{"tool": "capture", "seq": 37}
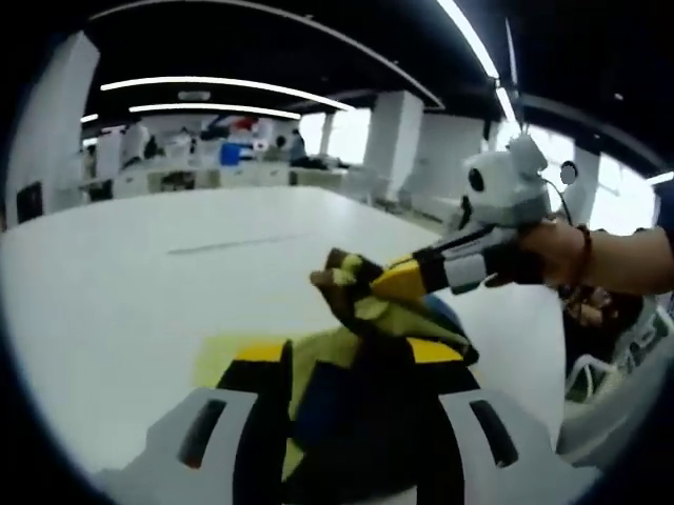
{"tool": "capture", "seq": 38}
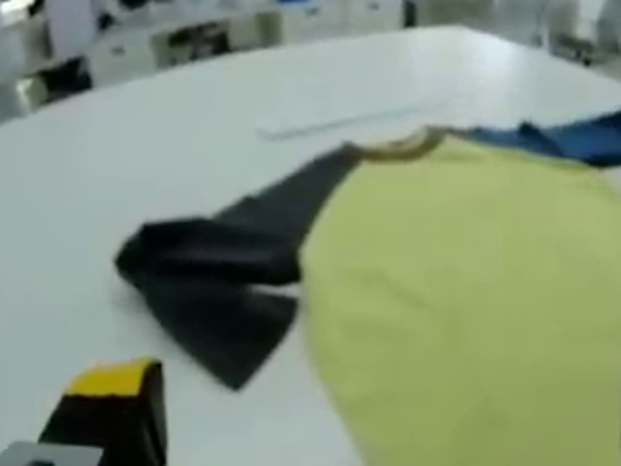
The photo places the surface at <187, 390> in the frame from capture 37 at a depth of 12 centimetres.
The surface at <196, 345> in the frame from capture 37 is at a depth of 16 centimetres.
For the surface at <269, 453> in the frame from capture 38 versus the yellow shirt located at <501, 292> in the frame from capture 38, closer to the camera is the surface at <269, 453> in the frame from capture 38.
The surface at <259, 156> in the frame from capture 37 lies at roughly 446 centimetres from the camera.
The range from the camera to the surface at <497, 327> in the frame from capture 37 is 26 centimetres.
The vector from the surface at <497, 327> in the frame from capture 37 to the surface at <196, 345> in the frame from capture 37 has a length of 38 centimetres.
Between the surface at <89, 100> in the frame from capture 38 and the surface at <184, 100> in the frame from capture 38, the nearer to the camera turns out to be the surface at <184, 100> in the frame from capture 38.
